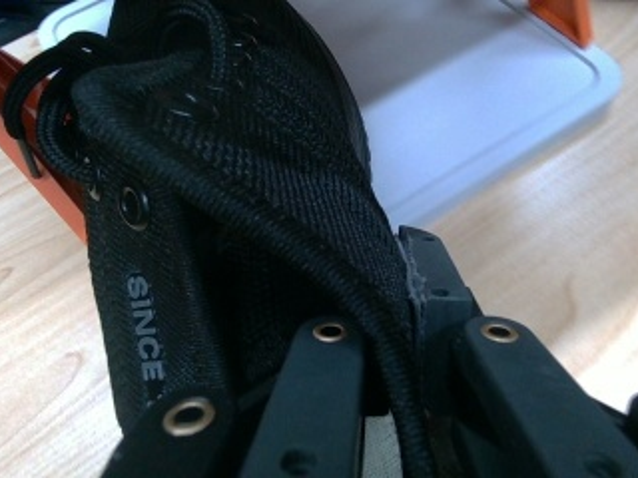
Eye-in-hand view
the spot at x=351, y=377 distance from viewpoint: 6 cm
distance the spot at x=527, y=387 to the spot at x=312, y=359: 3 cm
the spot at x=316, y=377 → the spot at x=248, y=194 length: 4 cm
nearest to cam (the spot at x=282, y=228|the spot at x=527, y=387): the spot at x=527, y=387
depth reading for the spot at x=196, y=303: 9 cm
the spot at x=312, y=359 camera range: 7 cm
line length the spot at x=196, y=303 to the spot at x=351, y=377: 4 cm
